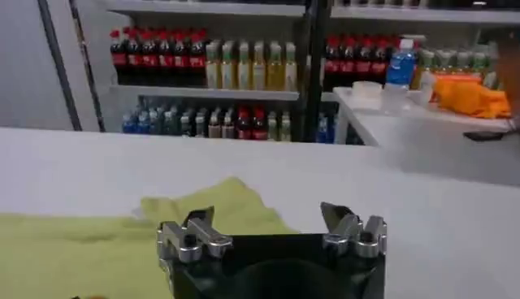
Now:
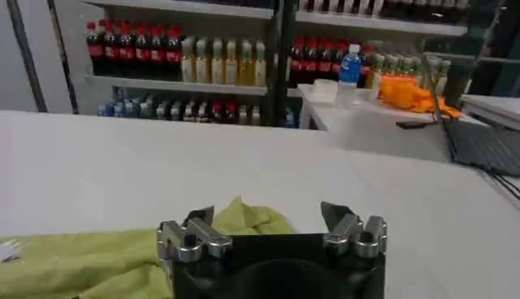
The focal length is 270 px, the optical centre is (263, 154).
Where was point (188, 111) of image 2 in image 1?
[213, 119]
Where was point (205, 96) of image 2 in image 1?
[231, 102]
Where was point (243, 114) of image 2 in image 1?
[272, 121]
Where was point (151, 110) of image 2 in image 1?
[175, 119]
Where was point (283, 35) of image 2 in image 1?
[317, 34]
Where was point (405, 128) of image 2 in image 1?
[476, 141]
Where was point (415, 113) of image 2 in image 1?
[483, 119]
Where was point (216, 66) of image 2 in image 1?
[243, 70]
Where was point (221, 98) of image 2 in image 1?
[249, 104]
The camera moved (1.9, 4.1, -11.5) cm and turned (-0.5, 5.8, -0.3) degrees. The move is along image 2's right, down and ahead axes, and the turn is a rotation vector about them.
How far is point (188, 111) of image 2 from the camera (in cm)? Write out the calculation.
Match in image 1: (213, 119)
Lens distortion: small
Without the rotation = (213, 119) rotated by (0.5, -5.8, 0.3) degrees = (184, 115)
Shift in x = 184 - 188 = -4 px, too small to triangulate
Estimated depth ~ 141.0 cm
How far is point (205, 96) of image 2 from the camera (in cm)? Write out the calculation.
Match in image 1: (231, 102)
Lens distortion: small
Without the rotation = (231, 102) rotated by (0.5, -5.8, 0.3) degrees = (203, 98)
Shift in x = 203 - 205 = -2 px, too small to triangulate
Estimated depth ~ 156.0 cm
